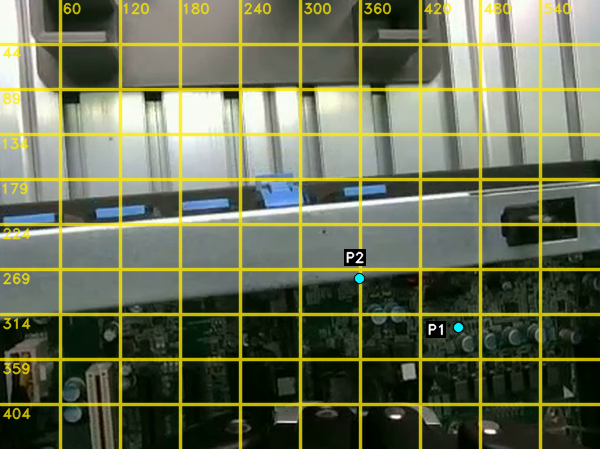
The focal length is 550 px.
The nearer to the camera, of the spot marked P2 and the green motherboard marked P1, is the spot marked P2.
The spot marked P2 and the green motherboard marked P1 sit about 0.180m from each other.
